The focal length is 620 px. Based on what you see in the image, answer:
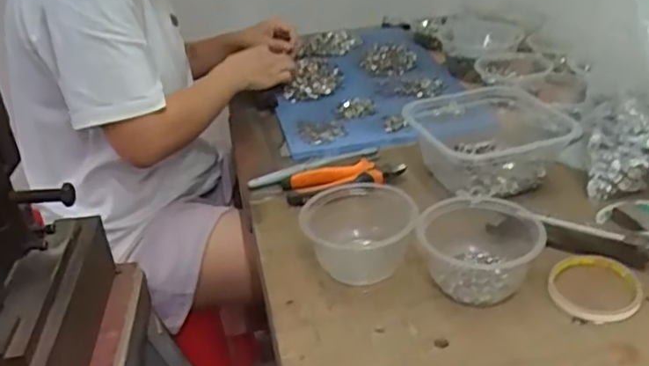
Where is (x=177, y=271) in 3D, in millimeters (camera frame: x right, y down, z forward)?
(-218, 131, 930)

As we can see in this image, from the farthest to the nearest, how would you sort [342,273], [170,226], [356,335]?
[170,226]
[342,273]
[356,335]

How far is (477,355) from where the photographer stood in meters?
0.528

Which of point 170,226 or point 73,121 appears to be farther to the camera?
point 170,226

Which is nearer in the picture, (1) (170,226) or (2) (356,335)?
(2) (356,335)

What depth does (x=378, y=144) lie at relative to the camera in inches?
33.98

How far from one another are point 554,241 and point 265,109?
19.98 inches

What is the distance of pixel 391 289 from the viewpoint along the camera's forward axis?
607mm

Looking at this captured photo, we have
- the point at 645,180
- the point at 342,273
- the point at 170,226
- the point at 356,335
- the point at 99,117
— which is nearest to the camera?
the point at 356,335

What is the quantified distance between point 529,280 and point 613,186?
197 millimetres

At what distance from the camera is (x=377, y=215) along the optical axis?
0.663 meters

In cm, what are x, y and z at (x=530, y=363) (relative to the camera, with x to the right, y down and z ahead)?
(17.1, 15.0, 51.5)

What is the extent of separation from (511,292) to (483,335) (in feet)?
0.196

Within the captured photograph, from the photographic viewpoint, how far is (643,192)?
0.709 metres

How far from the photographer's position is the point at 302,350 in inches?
21.32

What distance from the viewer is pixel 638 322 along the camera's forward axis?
543mm

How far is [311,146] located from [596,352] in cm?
46.0

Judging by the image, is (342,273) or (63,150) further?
(63,150)

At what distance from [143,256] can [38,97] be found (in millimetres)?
270

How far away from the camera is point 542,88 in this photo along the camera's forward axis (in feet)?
3.065

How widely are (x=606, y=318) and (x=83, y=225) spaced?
20.60 inches

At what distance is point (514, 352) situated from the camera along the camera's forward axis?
529mm

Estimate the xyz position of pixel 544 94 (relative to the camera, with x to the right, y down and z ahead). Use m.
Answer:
(0.335, -0.135, 0.943)
